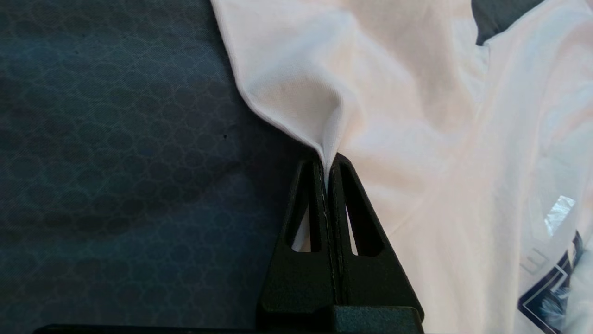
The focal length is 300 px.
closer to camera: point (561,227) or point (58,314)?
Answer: point (58,314)
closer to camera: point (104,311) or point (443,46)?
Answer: point (104,311)
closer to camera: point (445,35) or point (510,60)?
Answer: point (445,35)
